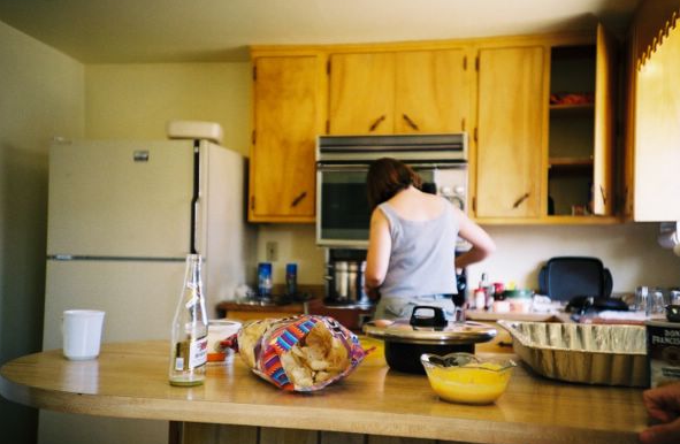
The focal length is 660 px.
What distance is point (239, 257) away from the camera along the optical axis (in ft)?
12.3

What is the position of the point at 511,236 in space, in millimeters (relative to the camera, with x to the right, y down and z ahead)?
(966, 81, 3685)

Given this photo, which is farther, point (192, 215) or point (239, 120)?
point (239, 120)

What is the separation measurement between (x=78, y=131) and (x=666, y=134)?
335cm

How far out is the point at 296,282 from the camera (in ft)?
12.8

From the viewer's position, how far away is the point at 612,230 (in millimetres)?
3557

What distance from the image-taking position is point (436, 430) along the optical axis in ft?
3.42

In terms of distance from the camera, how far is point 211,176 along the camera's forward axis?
131 inches

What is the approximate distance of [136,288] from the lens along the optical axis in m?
3.30

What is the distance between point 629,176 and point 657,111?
324 mm

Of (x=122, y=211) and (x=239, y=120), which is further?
(x=239, y=120)

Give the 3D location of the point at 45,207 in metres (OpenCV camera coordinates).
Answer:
(-1.68, -0.08, 3.76)

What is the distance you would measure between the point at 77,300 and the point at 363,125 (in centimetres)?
173

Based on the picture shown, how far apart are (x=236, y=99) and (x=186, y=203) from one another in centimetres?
103

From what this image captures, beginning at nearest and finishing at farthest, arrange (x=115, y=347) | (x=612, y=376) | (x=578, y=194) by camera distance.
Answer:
(x=612, y=376) < (x=115, y=347) < (x=578, y=194)

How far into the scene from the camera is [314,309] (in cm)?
341

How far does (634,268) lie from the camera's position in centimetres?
352

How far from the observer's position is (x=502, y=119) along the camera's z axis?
11.1 ft

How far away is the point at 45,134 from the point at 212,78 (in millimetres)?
1022

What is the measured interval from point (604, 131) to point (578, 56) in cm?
62

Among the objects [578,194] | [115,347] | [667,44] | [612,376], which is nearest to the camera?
[612,376]

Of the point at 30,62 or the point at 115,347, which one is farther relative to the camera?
the point at 30,62

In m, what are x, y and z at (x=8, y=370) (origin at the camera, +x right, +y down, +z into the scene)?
(-0.70, 0.32, 1.40)
